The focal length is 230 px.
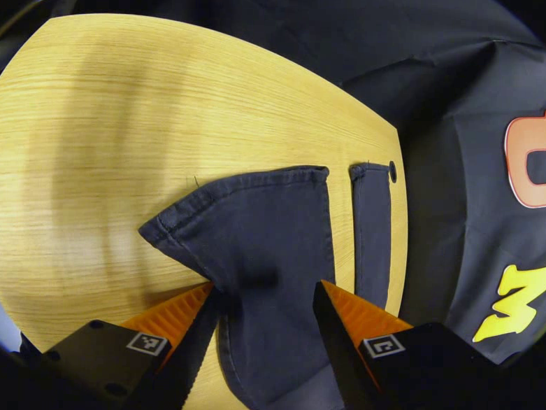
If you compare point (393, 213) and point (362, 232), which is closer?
point (362, 232)

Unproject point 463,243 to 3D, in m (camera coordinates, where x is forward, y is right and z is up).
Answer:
(0.437, 0.519, -0.126)

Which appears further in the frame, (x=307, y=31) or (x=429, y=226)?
(x=429, y=226)

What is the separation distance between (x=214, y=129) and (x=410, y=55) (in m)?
0.64

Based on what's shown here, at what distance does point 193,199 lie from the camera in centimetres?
13.4

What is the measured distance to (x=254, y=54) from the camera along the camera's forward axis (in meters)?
0.18

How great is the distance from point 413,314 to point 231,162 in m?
0.79

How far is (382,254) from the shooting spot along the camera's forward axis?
0.39 meters

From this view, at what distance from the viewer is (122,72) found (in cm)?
9.7

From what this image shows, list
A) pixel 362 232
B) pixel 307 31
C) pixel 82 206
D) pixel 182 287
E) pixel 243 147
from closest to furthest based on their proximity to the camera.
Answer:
1. pixel 82 206
2. pixel 182 287
3. pixel 243 147
4. pixel 362 232
5. pixel 307 31

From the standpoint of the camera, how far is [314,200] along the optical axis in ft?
0.74

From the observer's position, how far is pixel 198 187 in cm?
14.3

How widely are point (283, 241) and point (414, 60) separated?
66.9 centimetres

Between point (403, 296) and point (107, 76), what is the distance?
0.86 metres

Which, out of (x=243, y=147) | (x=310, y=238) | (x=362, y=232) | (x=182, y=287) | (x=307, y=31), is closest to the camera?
(x=182, y=287)

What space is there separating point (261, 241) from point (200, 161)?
0.272 feet

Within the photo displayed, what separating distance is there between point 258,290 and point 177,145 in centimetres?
13.8

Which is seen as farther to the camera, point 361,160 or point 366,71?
point 366,71

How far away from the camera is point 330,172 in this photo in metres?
0.27

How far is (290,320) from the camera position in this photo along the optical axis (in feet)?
0.63

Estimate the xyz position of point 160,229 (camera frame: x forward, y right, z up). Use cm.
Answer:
(12.0, -6.7, -1.7)

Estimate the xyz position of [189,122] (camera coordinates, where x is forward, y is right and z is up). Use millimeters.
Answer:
(137, -58, 64)

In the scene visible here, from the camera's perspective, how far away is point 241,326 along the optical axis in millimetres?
153
